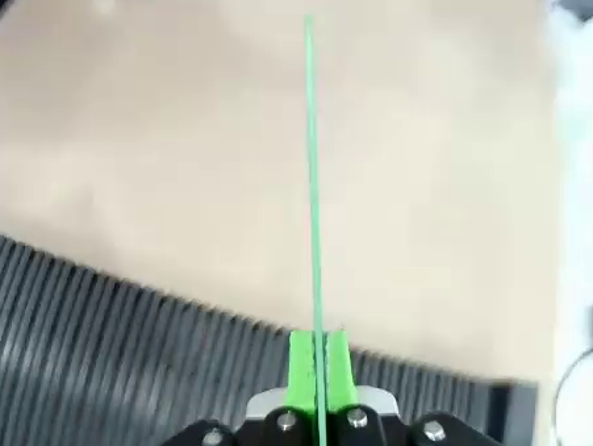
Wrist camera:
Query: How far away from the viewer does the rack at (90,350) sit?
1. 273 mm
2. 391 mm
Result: 1.
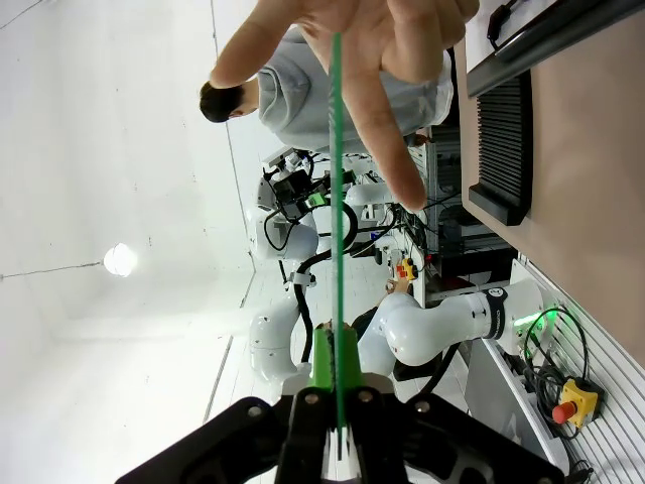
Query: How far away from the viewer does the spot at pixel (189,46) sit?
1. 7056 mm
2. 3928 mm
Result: 2.
